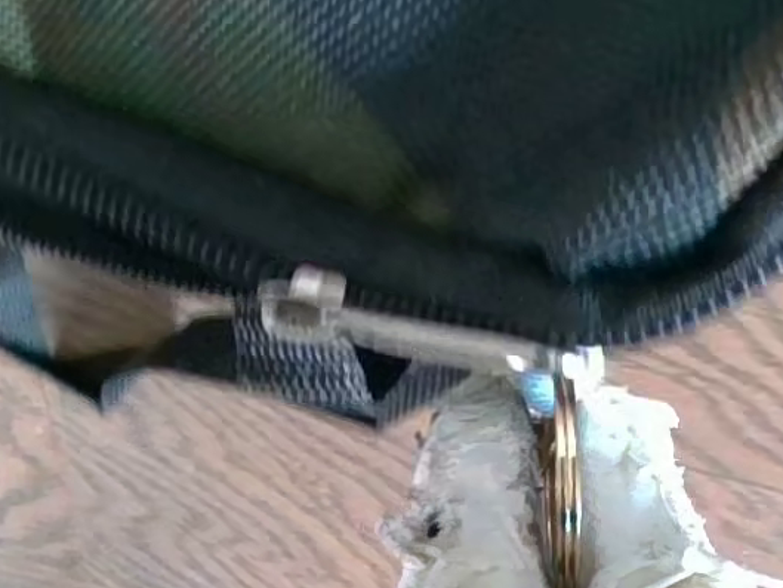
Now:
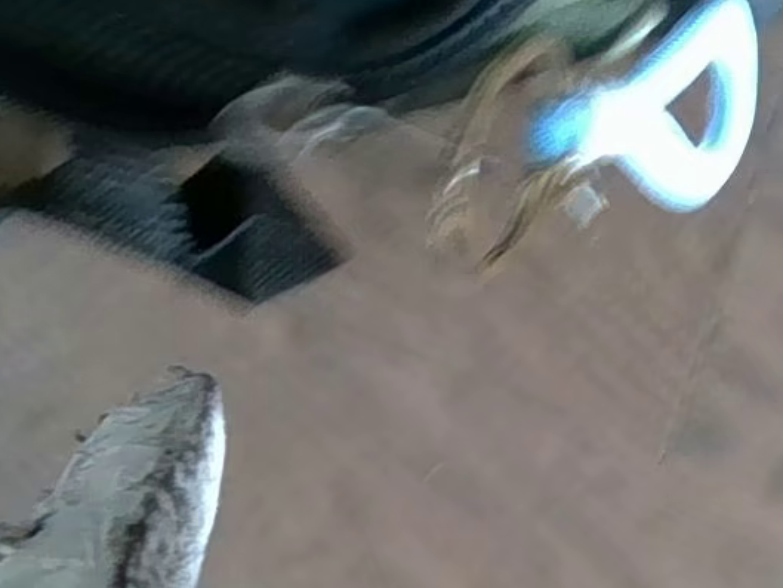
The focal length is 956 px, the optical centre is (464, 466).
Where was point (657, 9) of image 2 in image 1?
moved
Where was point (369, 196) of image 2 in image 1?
hidden
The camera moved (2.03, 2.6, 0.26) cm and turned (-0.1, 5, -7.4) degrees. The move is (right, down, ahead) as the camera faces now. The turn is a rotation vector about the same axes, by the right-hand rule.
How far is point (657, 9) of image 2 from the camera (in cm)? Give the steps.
Match in image 1: it moved, so can't triangulate
Depth ≈ 21.5 cm
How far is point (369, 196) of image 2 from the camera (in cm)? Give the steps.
Match in image 1: hidden, so can't triangulate
Depth ≈ 27.1 cm
